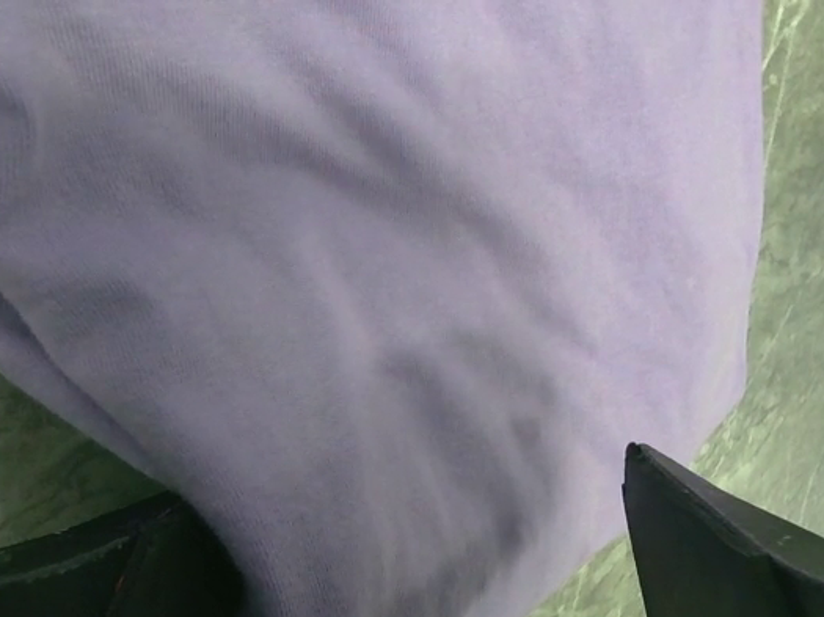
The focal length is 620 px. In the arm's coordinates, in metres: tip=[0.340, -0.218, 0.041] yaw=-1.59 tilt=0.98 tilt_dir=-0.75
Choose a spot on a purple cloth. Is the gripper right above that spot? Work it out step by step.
Purple cloth: at (368, 267)
Where the gripper would land: (438, 447)
Error right in the image ≈ -0.017 m
Error up in the image ≈ 0.044 m
Image right, in the arm's axes = (cos(yaw), sin(yaw)) = (cos(-1.59), sin(-1.59)) = (-0.019, -1.000)
Image up, in the arm's axes = (-sin(yaw), cos(yaw)) = (1.000, -0.019)
Move = error right × image right + error up × image up = -0.017 × (-0.019, -1.000) + 0.044 × (1.000, -0.019) = (0.044, 0.016) m
Target = tip + move = (0.340, -0.218) + (0.044, 0.016) = (0.384, -0.202) m
Length of the move = √(0.044² + 0.016²) = 0.047 m
Lined up (within 0.02 m)? 0.047 ≥ 0.02, so no
